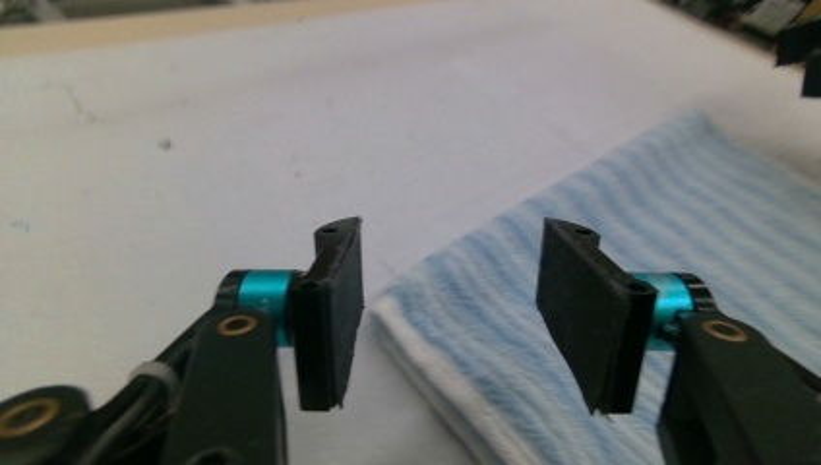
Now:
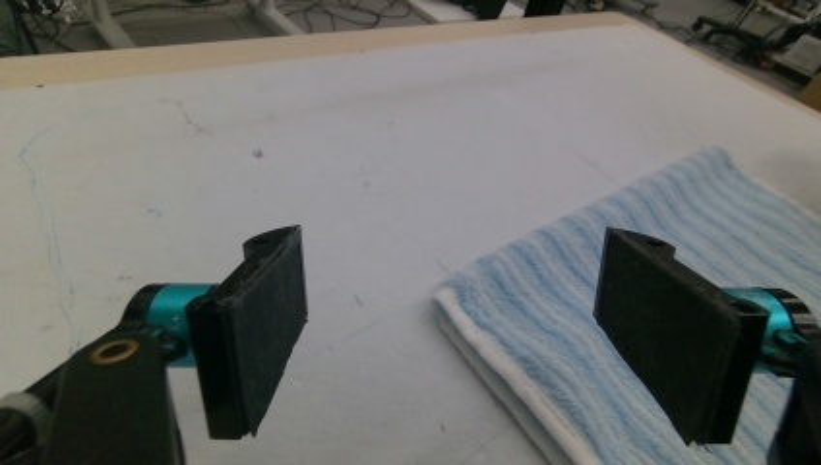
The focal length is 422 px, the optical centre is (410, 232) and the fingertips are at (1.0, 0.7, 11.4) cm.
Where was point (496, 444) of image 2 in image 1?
out of view
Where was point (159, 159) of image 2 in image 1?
[35, 158]
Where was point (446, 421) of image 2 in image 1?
out of view
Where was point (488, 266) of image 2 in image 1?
[439, 265]
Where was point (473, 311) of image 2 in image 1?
[421, 322]
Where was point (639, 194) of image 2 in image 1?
[614, 167]
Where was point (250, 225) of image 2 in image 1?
[149, 234]
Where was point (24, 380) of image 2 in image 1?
out of view
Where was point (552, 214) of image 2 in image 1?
[518, 195]
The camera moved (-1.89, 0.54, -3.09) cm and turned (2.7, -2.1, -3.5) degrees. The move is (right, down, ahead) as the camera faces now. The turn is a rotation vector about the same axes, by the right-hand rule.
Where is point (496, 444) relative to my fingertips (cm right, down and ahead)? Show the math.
Same point in image 1: out of view, so can't triangulate
Depth by eye ≈ 14.1 cm
Right of the camera = (x − centre x) × depth / focal length = (496 − 410) × 14.1 / 422 = 2.9 cm
Down from the camera = (y − centre y) × depth / focal length = (444 − 232) × 14.1 / 422 = 7.1 cm
From the fingertips = (right, down, depth) − fingertips = (2.9, 7.1, 14.1) − (1.0, 0.7, 11.4) = (1.9, 6.4, 2.7) cm
Would the fingertips close on that exact spot? no
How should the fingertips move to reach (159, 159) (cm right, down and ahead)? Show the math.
Same point in image 1: (35, 158)
Lens distortion: small
With the camera's turn undone = (35, 158) rotated by (-2.7, 2.1, 3.5) degrees = (69, 159)
Disparity in x = 69 − 159 = -90 px
Pixels from centre = 69 − 410 = -341 px
Depth = (focal length × move right − pixels from centre × move ahead) / disparity = (422 × (-1.89) − (-341) × (-3.09)) / (-90) = (-797.58 − 1053.69) / (-90) = -1851.27 / (-90) = 20.6 cm
Right of the camera ≈ -12.4 cm
Down from the camera ≈ -3.6 cm
From the fingertips = (right, down, depth) − fingertips = (-12.4, -3.6, 20.6) − (1.0, 0.7, 11.4) = (-13.4, -4.3, 9.2) cm
Would the fingertips close on that exact spot? no
